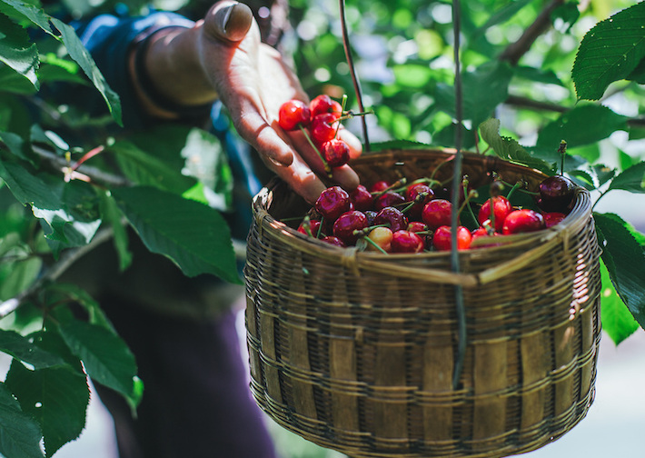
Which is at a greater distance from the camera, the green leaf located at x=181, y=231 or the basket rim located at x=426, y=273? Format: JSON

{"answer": "green leaf"}

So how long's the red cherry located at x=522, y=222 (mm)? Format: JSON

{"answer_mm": 23}

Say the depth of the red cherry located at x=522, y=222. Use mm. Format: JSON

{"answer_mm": 505}

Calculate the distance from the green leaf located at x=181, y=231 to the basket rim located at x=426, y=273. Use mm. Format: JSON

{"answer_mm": 216}

